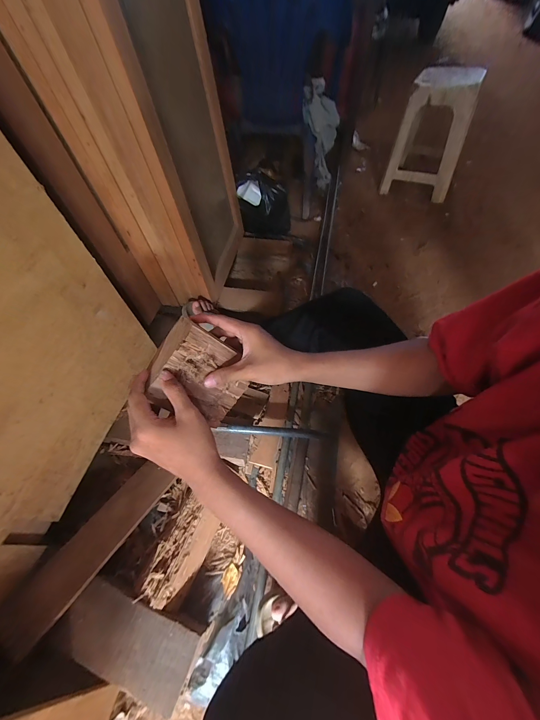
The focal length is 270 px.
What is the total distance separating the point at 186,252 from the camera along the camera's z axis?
83.5cm

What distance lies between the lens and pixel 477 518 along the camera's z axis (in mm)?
270

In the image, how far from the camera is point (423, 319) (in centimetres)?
103.5

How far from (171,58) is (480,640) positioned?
4.328ft

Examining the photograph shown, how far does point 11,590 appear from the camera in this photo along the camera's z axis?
527mm

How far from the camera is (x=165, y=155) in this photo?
666 mm

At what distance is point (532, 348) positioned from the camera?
23.5cm

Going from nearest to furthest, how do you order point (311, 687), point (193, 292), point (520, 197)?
point (311, 687) < point (193, 292) < point (520, 197)

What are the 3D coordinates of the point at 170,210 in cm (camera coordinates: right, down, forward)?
(-27.3, -41.0, 74.1)

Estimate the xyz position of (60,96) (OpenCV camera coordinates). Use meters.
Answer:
(-0.430, -0.540, 0.552)

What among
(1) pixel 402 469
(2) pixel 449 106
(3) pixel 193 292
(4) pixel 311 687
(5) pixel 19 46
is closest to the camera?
(4) pixel 311 687

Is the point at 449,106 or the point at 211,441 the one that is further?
the point at 449,106

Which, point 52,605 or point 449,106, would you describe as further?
point 449,106

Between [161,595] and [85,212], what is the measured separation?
0.958 metres

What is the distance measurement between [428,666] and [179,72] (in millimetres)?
1329

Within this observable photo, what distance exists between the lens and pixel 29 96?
0.557 meters

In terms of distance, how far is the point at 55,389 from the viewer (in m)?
0.598

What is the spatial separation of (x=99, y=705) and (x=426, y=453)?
0.766 m

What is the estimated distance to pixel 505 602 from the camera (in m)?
0.199

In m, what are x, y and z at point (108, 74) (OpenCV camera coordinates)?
(-0.313, -0.554, 0.523)

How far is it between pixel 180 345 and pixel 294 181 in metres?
1.713

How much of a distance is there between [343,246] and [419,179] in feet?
1.895

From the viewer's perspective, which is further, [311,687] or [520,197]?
[520,197]
